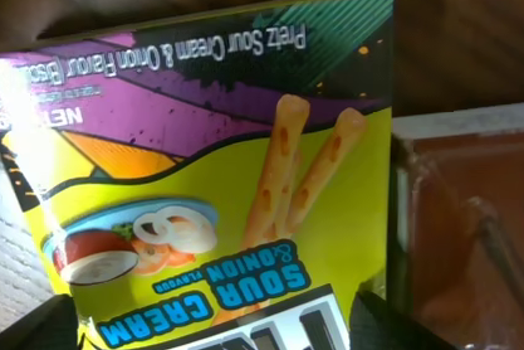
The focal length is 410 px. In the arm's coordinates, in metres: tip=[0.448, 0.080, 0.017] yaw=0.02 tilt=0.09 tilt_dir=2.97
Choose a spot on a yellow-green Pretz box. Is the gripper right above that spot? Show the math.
Yellow-green Pretz box: pixel (191, 129)
Going straight down, the gripper lands at: (210, 307)
Offset right in the picture ~ -0.004 m
Offset up in the picture ~ 0.046 m
Picture right, in the arm's axes = (cos(yaw), sin(yaw)) = (cos(0.02), sin(0.02)) = (1.000, 0.020)
Picture up, in the arm's axes = (-sin(yaw), cos(yaw)) = (-0.020, 1.000)
Move = offset right * picture right + offset up * picture up = -0.004 * (1.000, 0.020) + 0.046 * (-0.020, 1.000) = (-0.005, 0.046) m
New position = tip + move = (0.448, 0.080) + (-0.005, 0.046) = (0.443, 0.126) m
Distance to move = sqrt((-0.005)**2 + 0.046**2) = 0.046 m
Lined up (within 0.02 m)? 0.046 >= 0.02, so no
